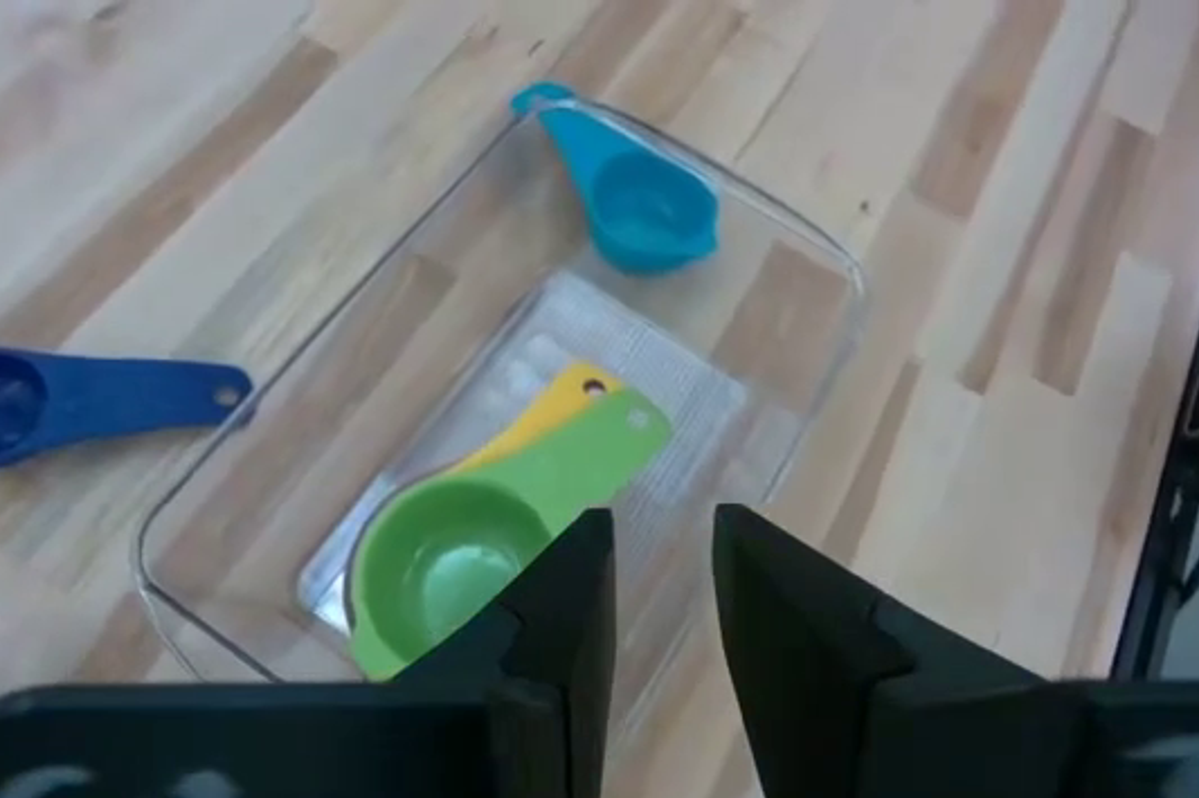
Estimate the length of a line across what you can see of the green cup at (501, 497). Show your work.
Actual span ≈ 13.7 cm
Edge pixels: (351, 628), (630, 387)
Apparent span = sqrt((630 - 351)^2 + (628 - 387)^2) = 369 px
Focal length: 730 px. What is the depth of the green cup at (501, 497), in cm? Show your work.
Depth = focal length * actual span / apparent span = 730 * 13.7 / 369 = 27.1 cm
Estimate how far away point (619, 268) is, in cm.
38.1
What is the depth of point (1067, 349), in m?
0.399
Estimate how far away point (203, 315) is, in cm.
35.5
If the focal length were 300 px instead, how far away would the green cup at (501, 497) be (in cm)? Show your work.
Depth = focal length * actual span / apparent span = 300 * 13.7 / 369 = 11.1 cm
